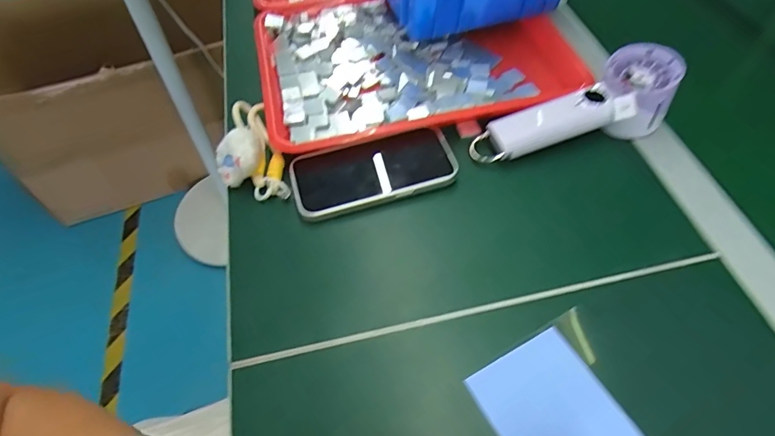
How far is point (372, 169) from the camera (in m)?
0.413
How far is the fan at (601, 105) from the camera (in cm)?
41.7
